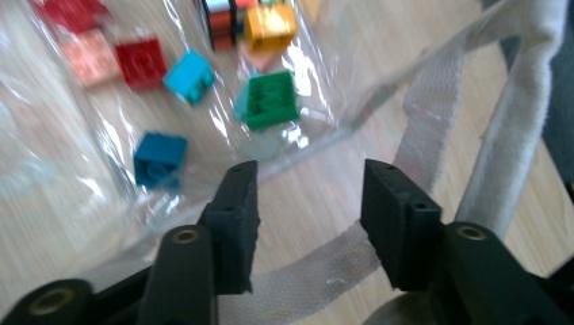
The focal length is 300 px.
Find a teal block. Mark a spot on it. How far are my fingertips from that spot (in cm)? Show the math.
Where the fingertips would meet: at (309, 180), depth ≈ 11.2 cm
Teal block: at (188, 79), depth ≈ 21.0 cm
Forward = object depth − fingertip depth = 21.0 − 11.2 = 9.8 cm
Right of the fingertips ≈ -7.9 cm
Down from the fingertips ≈ -6.6 cm
Distance = √(forward² + right² + down²) = √(9.8² + (-7.9)² + (-6.6)²) = 14.2 cm
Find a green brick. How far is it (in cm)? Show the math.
Position in the image: (271, 100)
Edges: (248, 104), (296, 96)
Size in the image = √((296 − 248)² + (104 − 96)²) = 49 px
Actual size ≈ 3.8 cm
Depth = focal length × actual size ÷ size in the image = 300 × 3.8 ÷ 49 = 23.3 cm
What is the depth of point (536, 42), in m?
0.069
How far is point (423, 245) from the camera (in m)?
0.071
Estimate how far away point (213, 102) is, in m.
0.245
